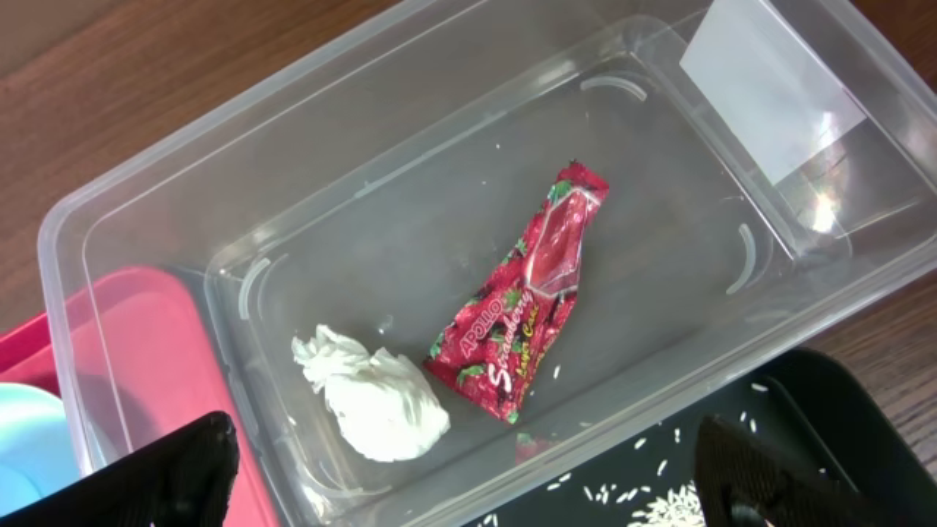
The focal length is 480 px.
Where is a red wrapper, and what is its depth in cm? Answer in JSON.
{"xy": [489, 349], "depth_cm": 24.5}
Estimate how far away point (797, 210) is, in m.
0.235
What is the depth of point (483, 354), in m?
0.245
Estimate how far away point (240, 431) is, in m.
0.252
